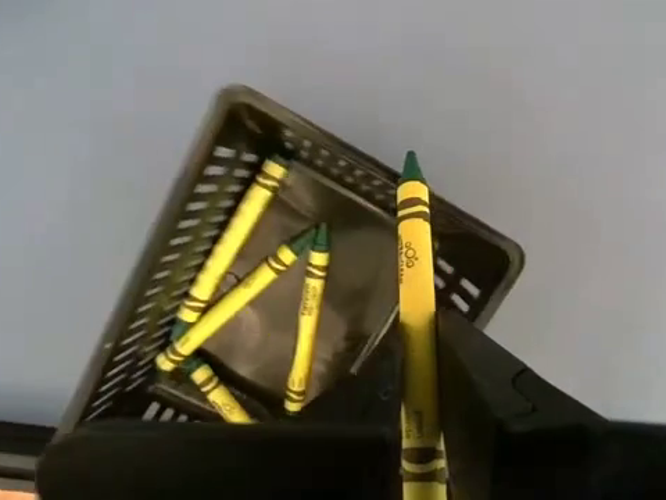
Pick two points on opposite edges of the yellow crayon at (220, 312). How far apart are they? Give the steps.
True size ≈ 9.2 cm
Edges: (159, 367), (314, 230)
Size in the image = √((314 - 159)² + (367 - 230)²) = 207 px
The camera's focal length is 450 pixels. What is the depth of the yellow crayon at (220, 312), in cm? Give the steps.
Depth = focal length × true size / size in the image = 450 × 9.2 / 207 = 20.0 cm
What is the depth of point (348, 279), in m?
0.206
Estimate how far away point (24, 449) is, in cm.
19.7
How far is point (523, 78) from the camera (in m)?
0.187
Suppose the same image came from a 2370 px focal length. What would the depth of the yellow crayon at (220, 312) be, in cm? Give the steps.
Depth = focal length × true size / size in the image = 2370 × 9.2 / 207 = 105.3 cm
